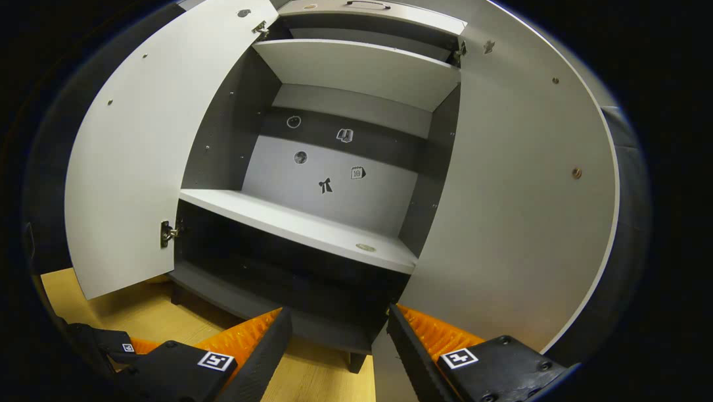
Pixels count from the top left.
- Is the point at x=478, y=310 or the point at x=318, y=264 the nearer one?
- The point at x=478, y=310 is closest.
- Is the point at x=476, y=100 or the point at x=487, y=296 the nearer one?
- The point at x=487, y=296 is closest.
- Is the point at x=379, y=254 or the point at x=370, y=95 the nearer one?
- The point at x=379, y=254 is closest.
